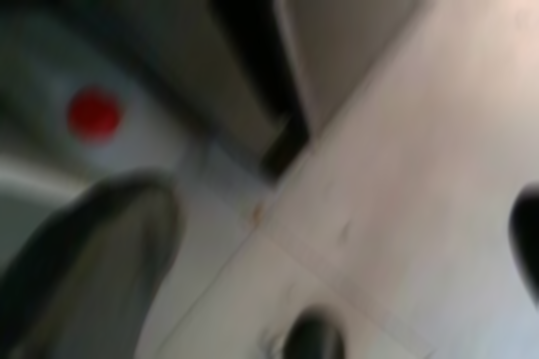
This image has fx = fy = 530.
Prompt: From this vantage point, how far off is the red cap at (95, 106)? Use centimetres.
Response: 48.6 cm.

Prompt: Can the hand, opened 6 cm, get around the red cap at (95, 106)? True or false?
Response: True.

